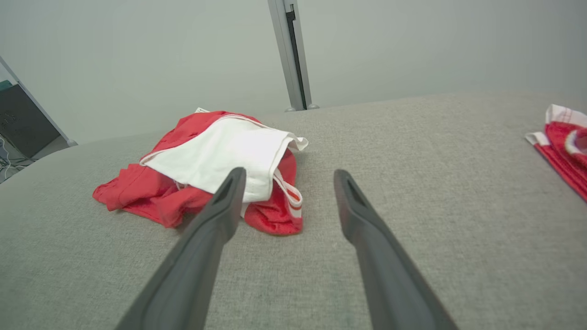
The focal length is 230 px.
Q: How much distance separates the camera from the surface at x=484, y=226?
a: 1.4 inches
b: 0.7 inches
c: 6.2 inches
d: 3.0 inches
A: c
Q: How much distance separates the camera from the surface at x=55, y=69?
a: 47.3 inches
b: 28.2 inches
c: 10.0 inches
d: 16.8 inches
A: b
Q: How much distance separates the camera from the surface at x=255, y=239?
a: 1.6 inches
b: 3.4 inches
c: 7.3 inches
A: c
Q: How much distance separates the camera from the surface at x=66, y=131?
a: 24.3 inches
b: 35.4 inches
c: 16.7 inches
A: b
